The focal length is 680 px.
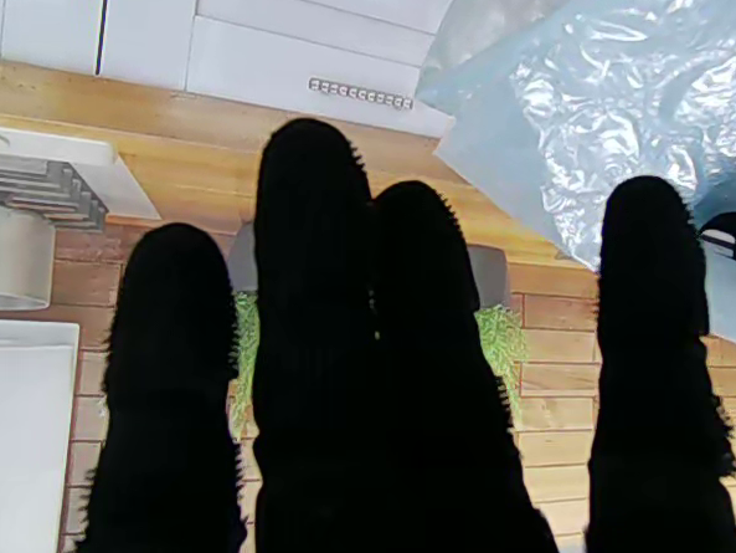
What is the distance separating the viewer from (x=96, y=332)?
45.8 cm

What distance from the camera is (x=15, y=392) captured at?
44.8 centimetres

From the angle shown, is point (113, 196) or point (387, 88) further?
point (387, 88)

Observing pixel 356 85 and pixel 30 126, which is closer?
pixel 30 126

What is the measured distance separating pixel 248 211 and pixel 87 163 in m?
0.102

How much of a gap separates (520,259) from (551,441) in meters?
0.154

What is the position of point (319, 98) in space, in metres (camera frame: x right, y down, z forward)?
(-0.032, -0.127, 0.485)

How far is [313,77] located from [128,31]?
0.118 m

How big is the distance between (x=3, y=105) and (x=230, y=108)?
0.129 meters

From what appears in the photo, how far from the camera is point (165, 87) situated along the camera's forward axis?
0.453 metres

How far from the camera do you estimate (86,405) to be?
458 millimetres

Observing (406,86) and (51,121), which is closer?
(51,121)

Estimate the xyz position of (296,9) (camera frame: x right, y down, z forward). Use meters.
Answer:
(-0.047, -0.182, 0.463)

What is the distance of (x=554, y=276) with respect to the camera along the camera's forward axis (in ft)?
1.824

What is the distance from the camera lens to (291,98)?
47.9 cm

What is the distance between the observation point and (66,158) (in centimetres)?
44.4

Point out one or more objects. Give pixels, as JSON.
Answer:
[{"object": "film", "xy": [662, 60]}]

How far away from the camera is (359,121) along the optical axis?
1.633ft
